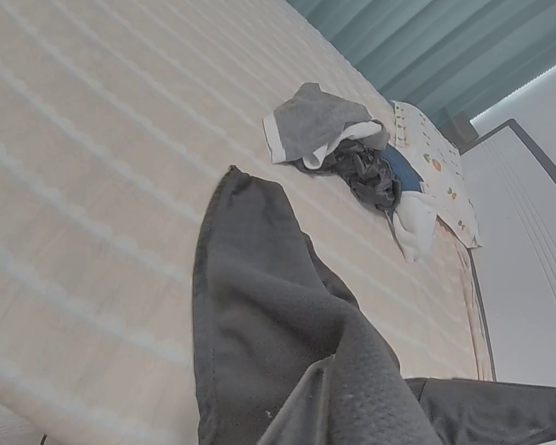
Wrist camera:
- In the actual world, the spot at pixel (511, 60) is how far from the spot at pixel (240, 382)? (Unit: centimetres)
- Roughly 190.2 centimeters in a straight line.
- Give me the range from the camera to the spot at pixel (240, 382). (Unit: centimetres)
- It's about 24.2 centimeters away.
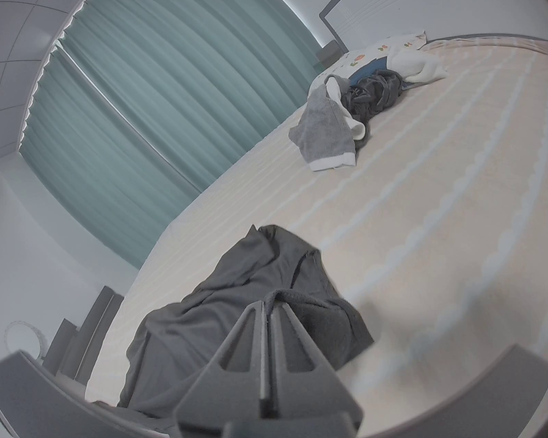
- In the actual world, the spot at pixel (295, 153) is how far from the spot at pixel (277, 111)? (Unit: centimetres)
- Roughly 110.9 centimeters in a straight line.
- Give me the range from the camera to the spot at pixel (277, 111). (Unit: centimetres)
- It's about 138.0 centimeters away.
